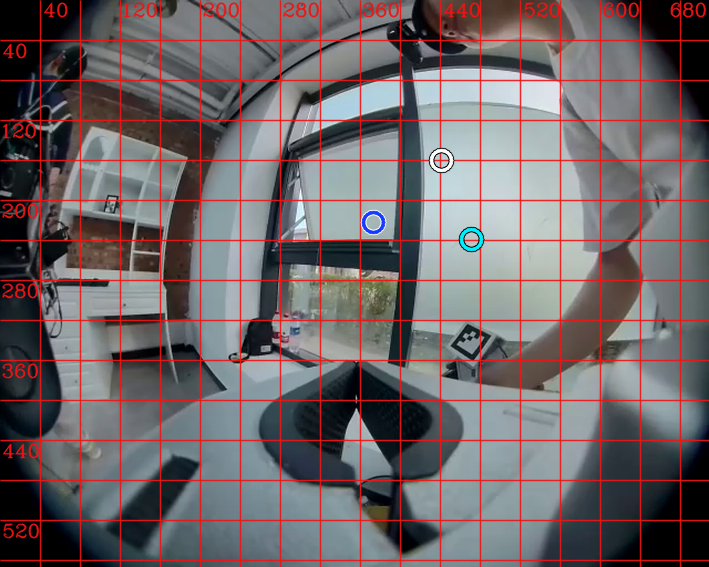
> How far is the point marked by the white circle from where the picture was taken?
Depth: 673 millimeters.
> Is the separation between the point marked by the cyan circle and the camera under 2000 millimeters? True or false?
true
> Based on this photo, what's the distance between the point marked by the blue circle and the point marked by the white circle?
They're about 485 millimeters apart.
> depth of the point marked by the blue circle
Looks like 889 millimeters.
